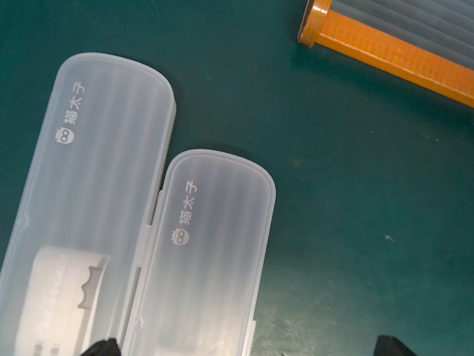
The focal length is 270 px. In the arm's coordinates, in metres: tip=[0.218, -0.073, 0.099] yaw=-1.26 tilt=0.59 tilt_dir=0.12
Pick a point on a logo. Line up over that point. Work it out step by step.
Logo: pixel (64, 135)
Spot straight below the gripper: (234, 282)
Error right in the image ≈ -0.106 m
Error up in the image ≈ 0.086 m
Image right, in the arm's axes = (cos(yaw), sin(yaw)) = (cos(-1.26), sin(-1.26)) = (0.306, -0.952)
Image up, in the arm's axes = (-sin(yaw), cos(yaw)) = (0.952, 0.306)
Move = error right × image right + error up × image up = -0.106 × (0.306, -0.952) + 0.086 × (0.952, 0.306) = (0.049, 0.127) m
Goal = tip + move = (0.218, -0.073) + (0.049, 0.127) = (0.267, 0.054) m
Distance to move = √(0.049² + 0.127²) = 0.136 m
Lined up already (within 0.02 m)? 0.136 ≥ 0.02, so no
